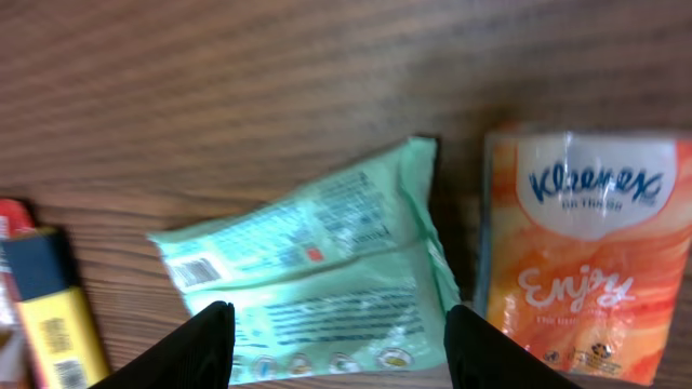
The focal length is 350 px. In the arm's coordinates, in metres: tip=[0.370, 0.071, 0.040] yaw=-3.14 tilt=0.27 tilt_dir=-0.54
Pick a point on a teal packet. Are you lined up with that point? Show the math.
Teal packet: at (325, 265)
Spot straight below the gripper: (364, 266)
Gap right in the image: about -0.014 m
Gap up in the image: about -0.001 m
Image right, in the arm's axes = (cos(yaw), sin(yaw)) = (cos(-3.14), sin(-3.14)) = (-1.000, -0.002)
Image up, in the arm's axes = (-sin(yaw), cos(yaw)) = (0.002, -1.000)
Move = gap right * image right + gap up * image up = -0.014 * (-1.000, -0.002) + (-0.001) * (0.002, -1.000) = (0.014, 0.001) m
New position = tip + move = (0.370, 0.071) + (0.014, 0.001) = (0.384, 0.072) m
Length of the move = sqrt(0.014^2 + 0.001^2) = 0.014 m
Lined up (within 0.02 m)? 0.014 < 0.02, so yes
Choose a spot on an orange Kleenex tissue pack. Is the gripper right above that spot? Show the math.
Orange Kleenex tissue pack: at (587, 209)
Spot straight below the gripper: (364, 266)
Gap right in the image: about 0.061 m
Gap up in the image: about 0.032 m
Image right, in the arm's axes = (cos(yaw), sin(yaw)) = (cos(-3.14), sin(-3.14)) = (-1.000, -0.002)
Image up, in the arm's axes = (-sin(yaw), cos(yaw)) = (0.002, -1.000)
Move = gap right * image right + gap up * image up = 0.061 * (-1.000, -0.002) + 0.032 * (0.002, -1.000) = (-0.061, -0.032) m
New position = tip + move = (0.370, 0.071) + (-0.061, -0.032) = (0.309, 0.039) m
Length of the move = sqrt((-0.061)^2 + (-0.032)^2) = 0.069 m
Lined up (within 0.02 m)? 0.069 >= 0.02, so no
